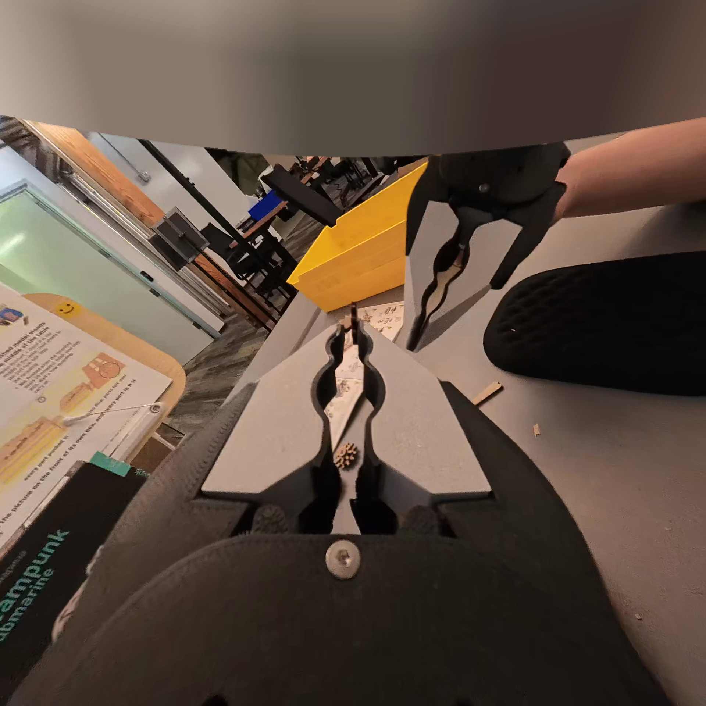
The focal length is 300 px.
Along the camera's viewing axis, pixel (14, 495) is 32 centimeters out.
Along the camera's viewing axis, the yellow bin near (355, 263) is 49 centimeters out.
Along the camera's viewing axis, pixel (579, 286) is 27 centimeters out.
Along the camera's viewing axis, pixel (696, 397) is 19 centimeters out.
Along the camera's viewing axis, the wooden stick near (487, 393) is 27 centimeters out.
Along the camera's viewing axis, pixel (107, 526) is 30 centimeters out.
